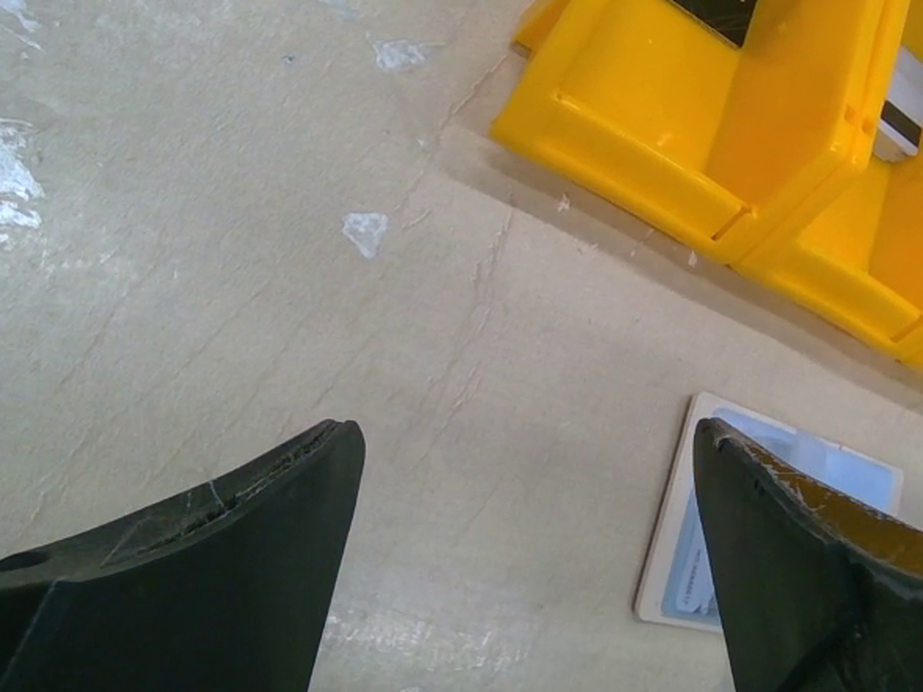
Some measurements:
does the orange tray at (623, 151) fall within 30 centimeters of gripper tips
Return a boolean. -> True
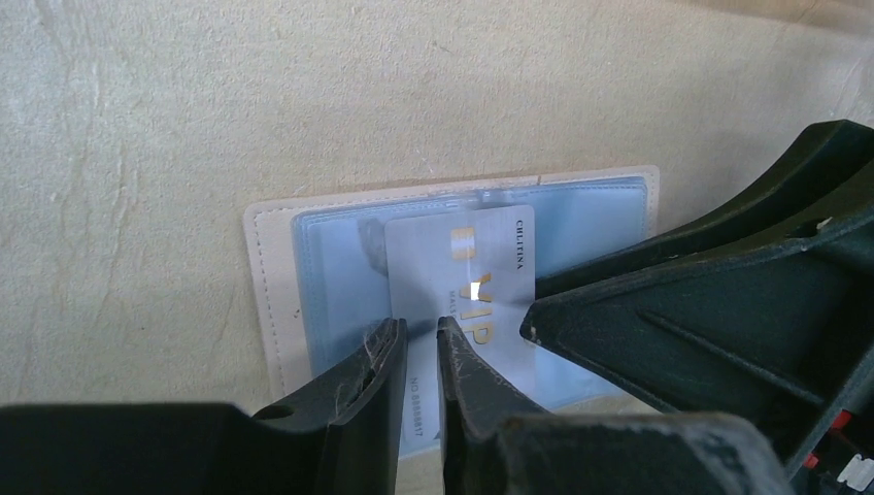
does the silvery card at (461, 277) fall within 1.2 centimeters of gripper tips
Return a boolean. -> False
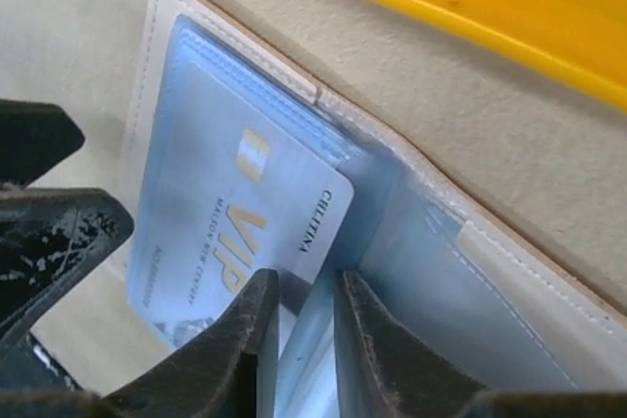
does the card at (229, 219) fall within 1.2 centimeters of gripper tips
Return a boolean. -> False
